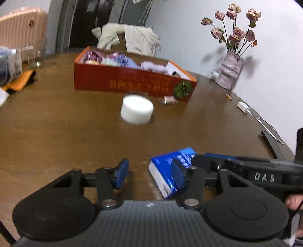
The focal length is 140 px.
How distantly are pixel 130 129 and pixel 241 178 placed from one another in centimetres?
19.6

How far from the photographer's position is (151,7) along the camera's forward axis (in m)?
2.169

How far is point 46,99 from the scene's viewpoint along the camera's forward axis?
240mm

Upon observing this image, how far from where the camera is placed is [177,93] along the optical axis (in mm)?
381

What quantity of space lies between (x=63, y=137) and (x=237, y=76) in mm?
941

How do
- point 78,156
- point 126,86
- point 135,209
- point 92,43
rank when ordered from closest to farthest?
point 135,209, point 78,156, point 126,86, point 92,43

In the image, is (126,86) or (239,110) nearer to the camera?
(126,86)

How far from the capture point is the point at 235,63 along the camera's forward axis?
681mm

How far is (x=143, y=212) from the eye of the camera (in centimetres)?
5.4

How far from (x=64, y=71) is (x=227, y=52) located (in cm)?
87.1

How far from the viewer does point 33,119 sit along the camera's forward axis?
0.190 m

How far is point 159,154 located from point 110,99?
169 millimetres

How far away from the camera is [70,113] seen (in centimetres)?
23.1

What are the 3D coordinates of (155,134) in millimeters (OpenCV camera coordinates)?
(8, 13, 254)

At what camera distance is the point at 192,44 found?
3.913ft

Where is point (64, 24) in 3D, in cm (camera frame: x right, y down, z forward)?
(-232.5, -275.9, 251.3)

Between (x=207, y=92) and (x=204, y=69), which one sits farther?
(x=204, y=69)
